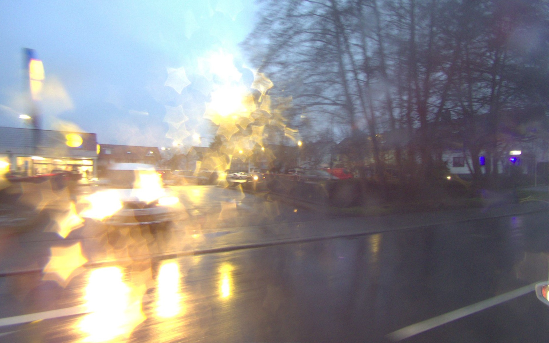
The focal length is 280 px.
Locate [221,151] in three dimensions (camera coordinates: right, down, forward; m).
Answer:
(-3.91, -1.51, 19.84)

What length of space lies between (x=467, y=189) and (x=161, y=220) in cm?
2382

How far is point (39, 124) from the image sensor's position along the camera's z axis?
1315cm

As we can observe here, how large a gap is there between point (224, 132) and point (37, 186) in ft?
32.1

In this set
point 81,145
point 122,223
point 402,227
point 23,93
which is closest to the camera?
point 122,223

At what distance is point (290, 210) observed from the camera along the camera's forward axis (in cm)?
1051

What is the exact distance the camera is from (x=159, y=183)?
751 centimetres

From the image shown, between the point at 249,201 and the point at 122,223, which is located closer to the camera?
the point at 122,223

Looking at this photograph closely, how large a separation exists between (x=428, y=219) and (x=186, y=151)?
41.0 metres

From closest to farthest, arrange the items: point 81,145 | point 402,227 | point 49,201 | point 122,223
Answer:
point 122,223 → point 402,227 → point 49,201 → point 81,145

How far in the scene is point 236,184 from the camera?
1986cm

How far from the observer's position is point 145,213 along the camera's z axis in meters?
6.80

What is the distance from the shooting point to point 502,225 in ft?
26.9

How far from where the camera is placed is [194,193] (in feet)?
47.6

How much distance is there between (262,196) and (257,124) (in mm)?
5059

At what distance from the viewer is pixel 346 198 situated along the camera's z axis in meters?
17.7

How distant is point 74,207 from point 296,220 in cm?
750

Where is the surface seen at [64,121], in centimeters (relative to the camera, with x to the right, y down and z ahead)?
(-899, -210, 1193)

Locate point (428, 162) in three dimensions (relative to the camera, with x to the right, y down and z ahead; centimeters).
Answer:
(860, -59, 1594)

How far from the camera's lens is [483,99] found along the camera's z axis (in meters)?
10.7

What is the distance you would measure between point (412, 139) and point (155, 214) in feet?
38.5

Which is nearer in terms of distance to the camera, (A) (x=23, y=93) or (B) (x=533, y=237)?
(B) (x=533, y=237)

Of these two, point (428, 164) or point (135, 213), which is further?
point (428, 164)
